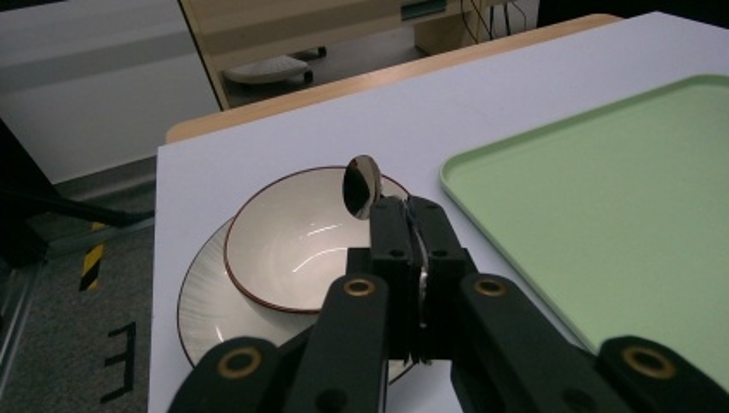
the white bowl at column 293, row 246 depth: 26.1 cm
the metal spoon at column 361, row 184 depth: 18.8 cm
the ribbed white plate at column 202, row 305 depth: 24.2 cm
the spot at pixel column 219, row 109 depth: 140.3 cm
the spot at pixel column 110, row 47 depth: 116.6 cm
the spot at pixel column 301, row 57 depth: 208.7 cm
